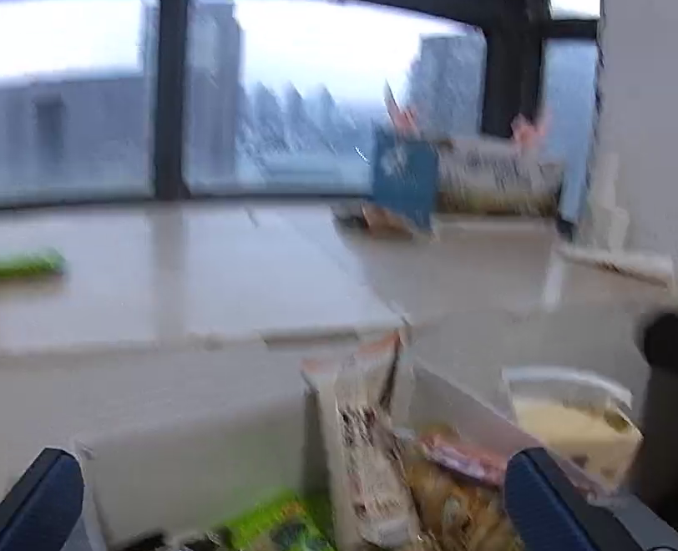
How far is the white open box located at [206, 477] from where the picture was taken in millimeters?
343
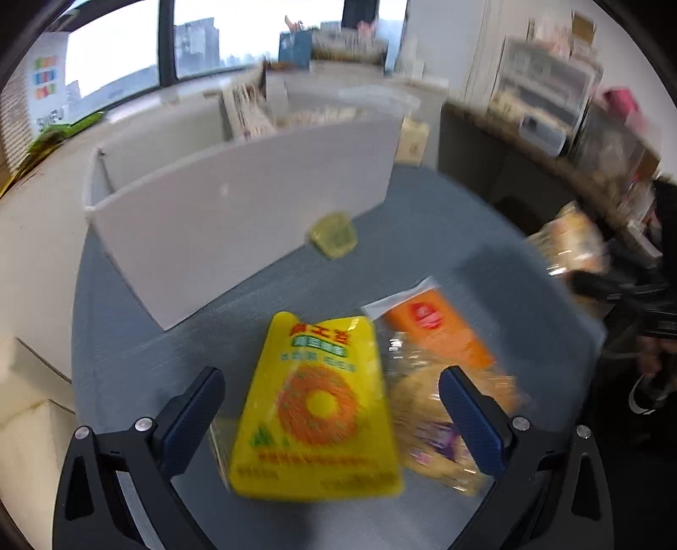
How far is the yellow packet located at [317, 406] from where the picture was taken in millimeters?
128
